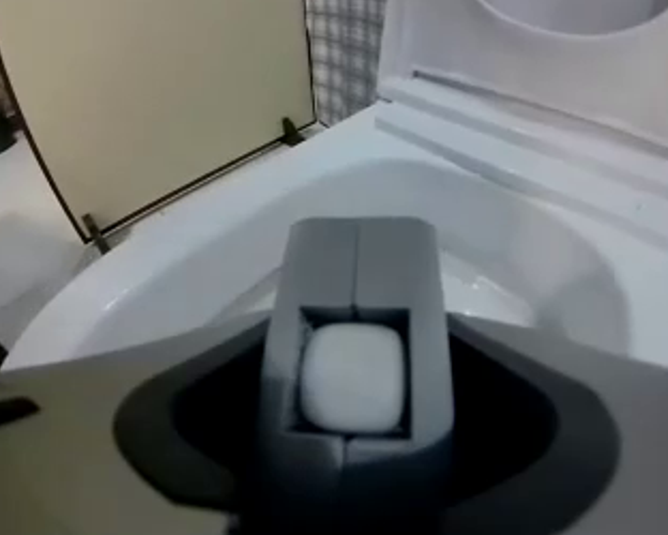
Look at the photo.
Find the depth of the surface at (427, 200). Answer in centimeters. Estimated at 30.7 centimeters.
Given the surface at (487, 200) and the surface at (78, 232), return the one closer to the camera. Should be the surface at (487, 200).
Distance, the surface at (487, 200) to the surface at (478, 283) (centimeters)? Best guess: 10.1 centimeters.
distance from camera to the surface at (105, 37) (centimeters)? I'd say 54.2 centimeters.
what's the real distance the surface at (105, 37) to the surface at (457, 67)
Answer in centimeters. approx 79.1 centimeters
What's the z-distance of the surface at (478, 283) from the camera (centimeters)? That's 33.1 centimeters.
